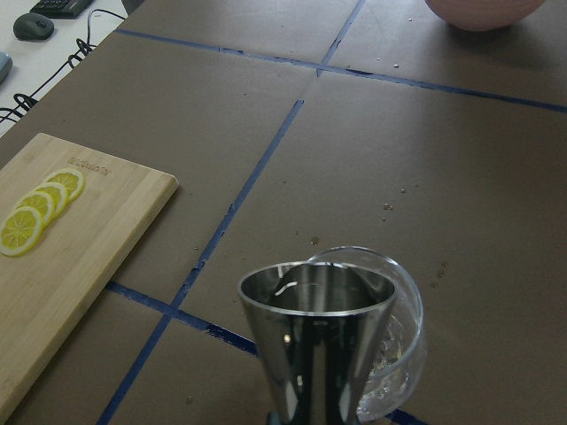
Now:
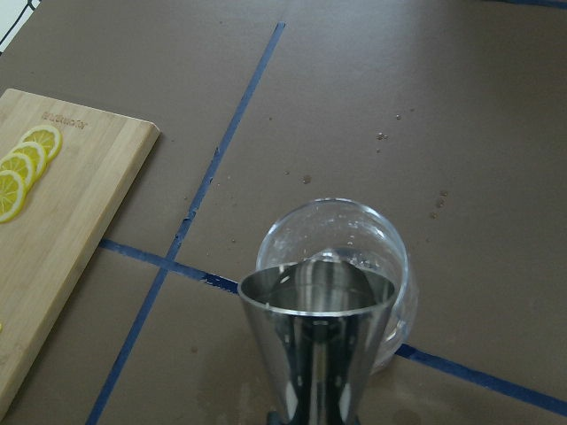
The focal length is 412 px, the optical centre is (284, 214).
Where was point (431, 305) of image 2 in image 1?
[431, 373]
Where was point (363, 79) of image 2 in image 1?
[372, 154]
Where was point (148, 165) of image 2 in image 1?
[163, 214]
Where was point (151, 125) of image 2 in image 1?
[172, 177]
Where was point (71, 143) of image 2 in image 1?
[93, 188]
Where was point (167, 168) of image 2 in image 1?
[182, 219]
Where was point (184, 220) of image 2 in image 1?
[193, 270]
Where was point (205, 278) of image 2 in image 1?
[207, 328]
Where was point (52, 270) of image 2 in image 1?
[56, 307]
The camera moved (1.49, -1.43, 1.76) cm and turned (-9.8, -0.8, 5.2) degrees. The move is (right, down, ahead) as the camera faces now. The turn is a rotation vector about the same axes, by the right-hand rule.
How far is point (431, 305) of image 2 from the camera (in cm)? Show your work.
Same point in image 1: (431, 373)
Lens distortion: small
Corrected for the turn = (431, 373) rotated by (9.8, 0.8, -5.2) degrees = (441, 284)
Parallax in y = 284 − 305 = -21 px
Pixels from centre = 284 − 214 = 70 px
Depth = (focal length × move down − pixels from centre × move ahead) ÷ parallax = (412 × (-1.43) − 70 × 1.76) ÷ (-21) = (-589.16 − 123.2) ÷ (-21) = -712.36 ÷ (-21) = 33.9 cm
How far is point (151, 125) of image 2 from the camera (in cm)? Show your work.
Same point in image 1: (172, 177)
Lens distortion: small
Corrected for the turn = (172, 177) rotated by (9.8, 0.8, -5.2) degrees = (169, 115)
Parallax in x = 169 − 151 = 18 px
Pixels from centre = 169 − 284 = -115 px
Depth = (focal length × move right − pixels from centre × move ahead) ÷ parallax = (412 × 1.49 − (-115) × 1.76) ÷ 18 = (613.88 − (-202.4)) ÷ 18 = 816.28 ÷ 18 = 45.3 cm
